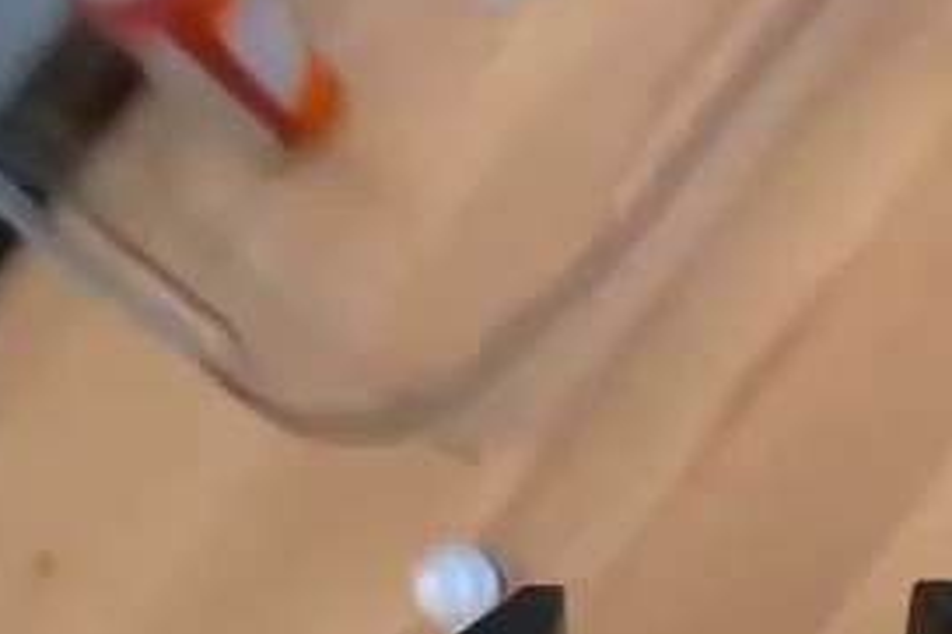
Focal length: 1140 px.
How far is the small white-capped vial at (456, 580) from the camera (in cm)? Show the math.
Actual span: about 2.3 cm
Edges: (419, 606), (494, 555)
Apparent span = sqrt((494 - 419)^2 + (606 - 555)^2) = 91 px
Distance from the camera = focal length * actual span / apparent span = 1140 * 2.3 / 91 = 28.8 cm
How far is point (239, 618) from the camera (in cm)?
29.5
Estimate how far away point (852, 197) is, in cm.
29.6
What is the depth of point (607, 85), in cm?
30.8
